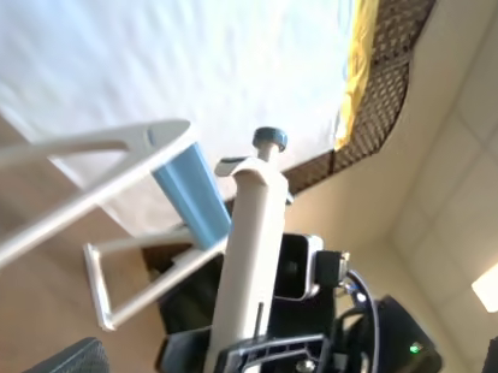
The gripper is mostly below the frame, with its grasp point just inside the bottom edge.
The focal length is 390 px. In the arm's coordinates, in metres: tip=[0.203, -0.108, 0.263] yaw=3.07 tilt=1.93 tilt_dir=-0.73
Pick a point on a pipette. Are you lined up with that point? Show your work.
Pipette: at (247, 254)
Where the gripper would land if lowered straight down: left of the picture
Offset right in the picture ≈ -0.064 m, ignoring height (the point only appears right of the landing spot because of the viewpoint)
Offset up in the picture ≈ 0.072 m
Picture right, in the arm's axes = (cos(yaw), sin(yaw)) = (cos(3.07), sin(3.07)) = (-0.997, 0.072)
Picture up, in the arm's axes = (-sin(yaw), cos(yaw)) = (-0.072, -0.997)
Move = offset right × picture right + offset up × picture up = -0.064 × (-0.997, 0.072) + 0.072 × (-0.072, -0.997) = (0.059, -0.076) m
Target = tip + move = (0.203, -0.108) + (0.059, -0.076) = (0.262, -0.184) m
Length of the move = √(0.059² + (-0.076)²) = 0.096 m
Lined up (within 0.02 m)? 0.096 ≥ 0.02, so no
